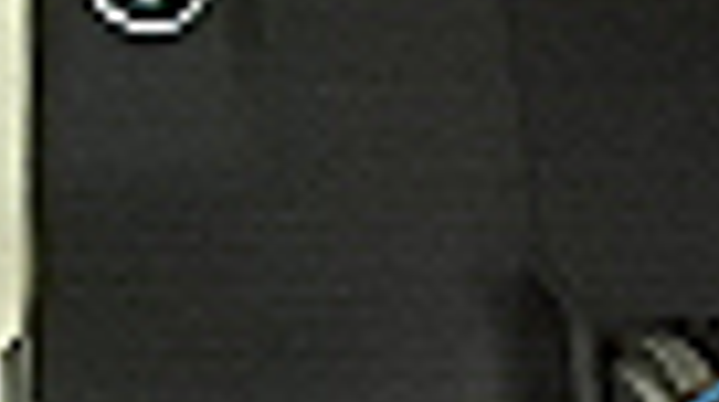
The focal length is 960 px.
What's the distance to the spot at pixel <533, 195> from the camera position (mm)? 491 millimetres
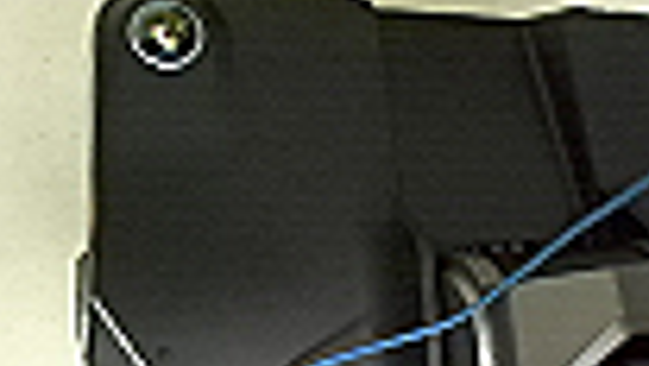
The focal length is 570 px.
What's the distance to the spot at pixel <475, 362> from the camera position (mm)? 349 millimetres
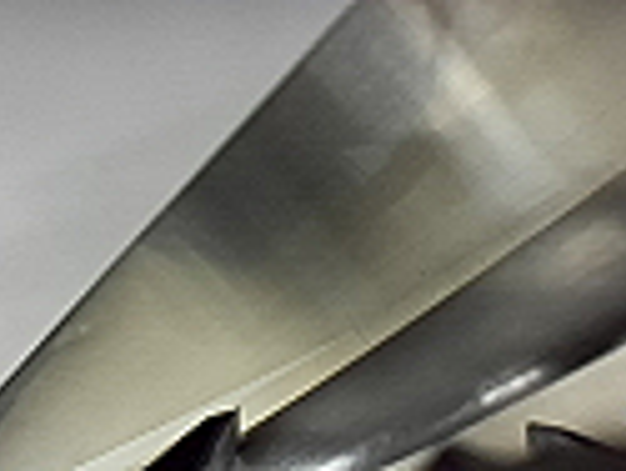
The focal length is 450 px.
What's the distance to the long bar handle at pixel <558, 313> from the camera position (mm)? 132 millimetres
